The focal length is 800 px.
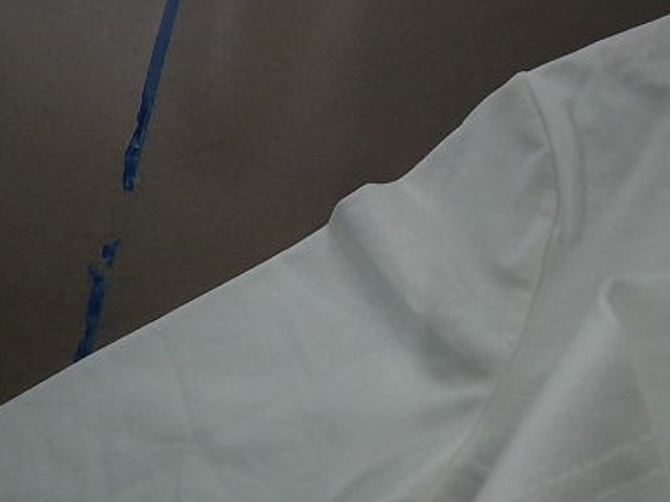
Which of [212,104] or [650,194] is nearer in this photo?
[650,194]

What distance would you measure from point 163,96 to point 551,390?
26.5cm

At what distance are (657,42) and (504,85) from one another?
0.220 feet

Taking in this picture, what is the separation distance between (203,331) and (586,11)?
9.30 inches

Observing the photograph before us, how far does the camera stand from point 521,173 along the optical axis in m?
0.343

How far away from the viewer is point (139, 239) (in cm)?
43.4

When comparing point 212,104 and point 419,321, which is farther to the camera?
point 212,104

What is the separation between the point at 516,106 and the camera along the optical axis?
1.145 ft

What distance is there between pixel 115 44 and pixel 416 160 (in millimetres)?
212

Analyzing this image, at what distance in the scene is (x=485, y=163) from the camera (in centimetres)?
35.1

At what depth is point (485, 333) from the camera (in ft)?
1.108

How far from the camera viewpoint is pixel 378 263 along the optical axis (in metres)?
0.367

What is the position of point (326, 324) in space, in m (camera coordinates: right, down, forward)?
(-0.004, 0.034, 0.373)

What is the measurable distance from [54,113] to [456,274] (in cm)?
27.3

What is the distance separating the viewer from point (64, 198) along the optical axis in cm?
46.4

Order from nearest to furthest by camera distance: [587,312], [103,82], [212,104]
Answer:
[587,312], [212,104], [103,82]

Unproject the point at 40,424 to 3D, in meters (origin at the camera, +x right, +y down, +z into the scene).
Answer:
(-0.154, 0.091, 0.440)

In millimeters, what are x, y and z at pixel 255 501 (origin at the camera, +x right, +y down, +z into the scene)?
(-35, 112, 373)

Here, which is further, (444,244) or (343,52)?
(343,52)

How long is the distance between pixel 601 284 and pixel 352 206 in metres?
0.121

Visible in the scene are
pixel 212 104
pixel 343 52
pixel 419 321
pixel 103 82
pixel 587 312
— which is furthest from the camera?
pixel 103 82

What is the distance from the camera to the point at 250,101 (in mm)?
417

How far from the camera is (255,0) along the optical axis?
0.429m
